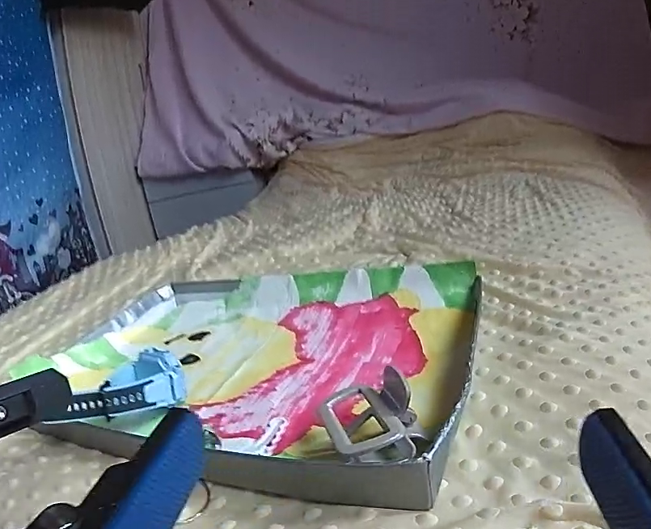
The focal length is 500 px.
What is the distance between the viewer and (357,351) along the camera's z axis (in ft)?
1.303

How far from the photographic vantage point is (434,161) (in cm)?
110.4

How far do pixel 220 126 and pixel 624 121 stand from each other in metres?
1.162

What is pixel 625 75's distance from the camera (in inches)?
50.52

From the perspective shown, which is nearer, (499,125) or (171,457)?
(171,457)

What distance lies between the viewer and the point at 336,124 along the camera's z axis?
1.385 meters

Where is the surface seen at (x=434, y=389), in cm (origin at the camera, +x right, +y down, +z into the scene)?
(7.2, 8.3, 31.8)

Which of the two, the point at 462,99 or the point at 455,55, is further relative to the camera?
the point at 455,55

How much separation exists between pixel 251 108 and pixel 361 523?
141.1 centimetres

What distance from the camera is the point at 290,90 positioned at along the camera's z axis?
1.499m

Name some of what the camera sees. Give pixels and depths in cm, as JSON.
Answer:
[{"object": "tray", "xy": [327, 480], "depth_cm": 23.1}]

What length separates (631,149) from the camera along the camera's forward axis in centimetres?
106.9

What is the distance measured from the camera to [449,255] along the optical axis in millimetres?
545

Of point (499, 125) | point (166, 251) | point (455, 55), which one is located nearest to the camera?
point (166, 251)

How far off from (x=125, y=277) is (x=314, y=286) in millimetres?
321

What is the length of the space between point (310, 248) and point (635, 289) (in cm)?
41.7

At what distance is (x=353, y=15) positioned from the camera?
1539 mm

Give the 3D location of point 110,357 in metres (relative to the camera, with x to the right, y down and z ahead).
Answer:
(-0.213, 0.089, 0.450)
